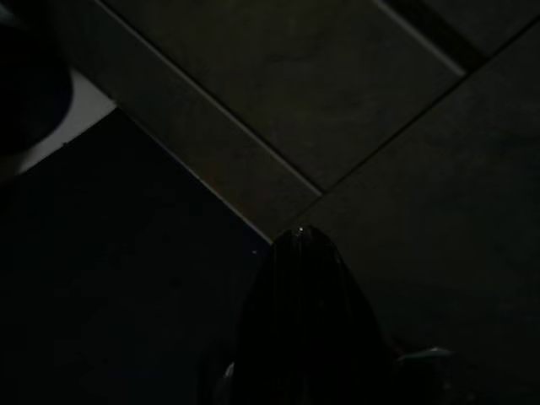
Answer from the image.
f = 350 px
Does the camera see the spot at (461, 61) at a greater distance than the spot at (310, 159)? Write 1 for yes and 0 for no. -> 0
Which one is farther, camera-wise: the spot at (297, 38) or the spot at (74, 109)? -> The spot at (74, 109), by depth.
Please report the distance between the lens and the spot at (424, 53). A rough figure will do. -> Close to 10 inches.
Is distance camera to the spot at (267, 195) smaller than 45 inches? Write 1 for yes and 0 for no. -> 1
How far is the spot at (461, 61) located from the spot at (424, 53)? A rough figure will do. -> About 1 inch.
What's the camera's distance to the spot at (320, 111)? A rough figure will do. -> Around 15 inches.
